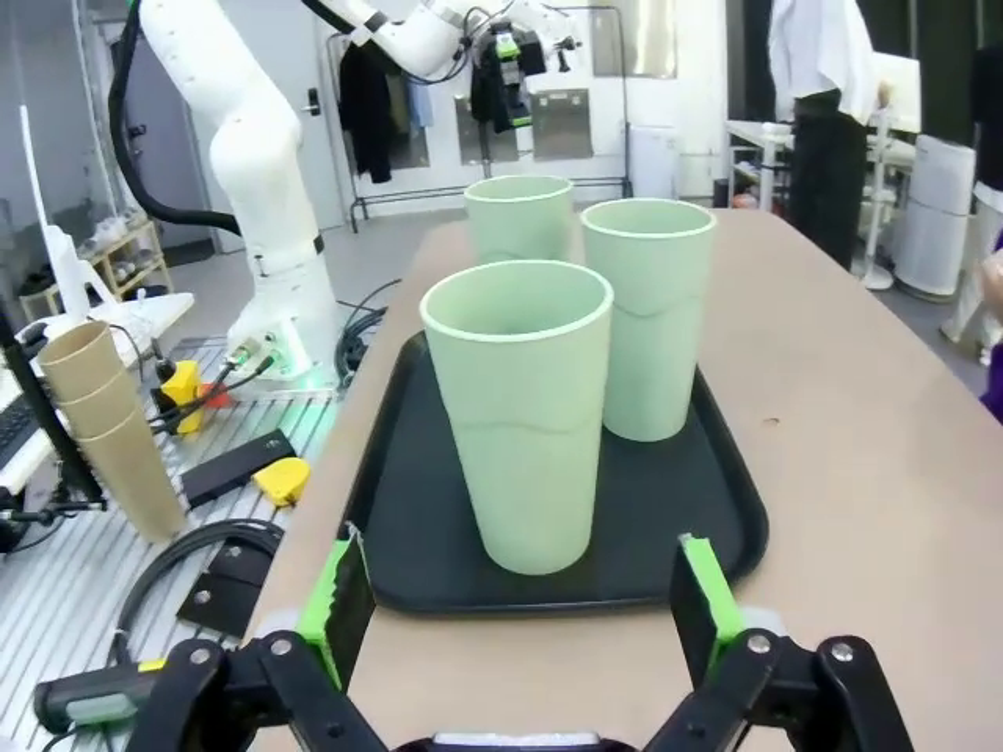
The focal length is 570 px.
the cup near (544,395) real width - 7.2 cm
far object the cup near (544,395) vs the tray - the tray
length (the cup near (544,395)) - 16.6 cm
